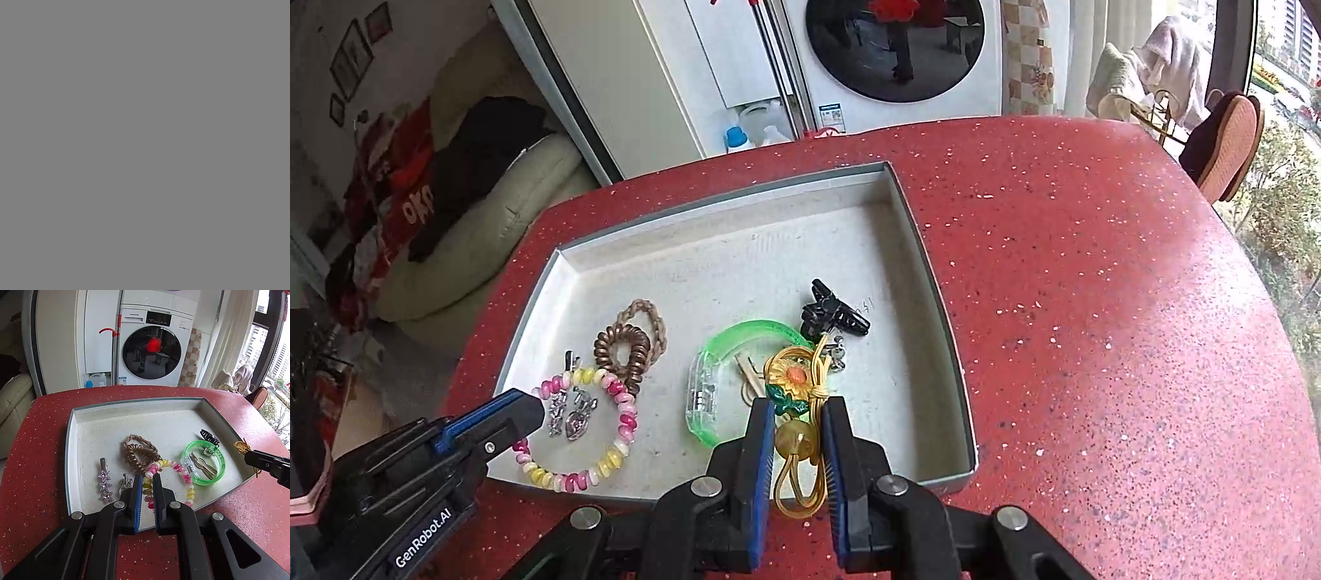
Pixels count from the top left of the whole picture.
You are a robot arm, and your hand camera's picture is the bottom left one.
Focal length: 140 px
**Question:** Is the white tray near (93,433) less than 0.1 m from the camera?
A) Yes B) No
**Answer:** B

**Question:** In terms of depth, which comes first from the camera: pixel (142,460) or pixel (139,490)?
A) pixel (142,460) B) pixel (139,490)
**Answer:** B

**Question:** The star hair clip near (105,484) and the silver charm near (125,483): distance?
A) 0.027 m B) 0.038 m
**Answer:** A

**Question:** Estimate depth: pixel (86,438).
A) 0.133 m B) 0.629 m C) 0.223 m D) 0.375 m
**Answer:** C

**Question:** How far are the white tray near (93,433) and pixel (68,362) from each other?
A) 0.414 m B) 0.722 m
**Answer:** B

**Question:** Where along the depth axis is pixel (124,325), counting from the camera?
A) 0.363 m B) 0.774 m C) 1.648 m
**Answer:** B

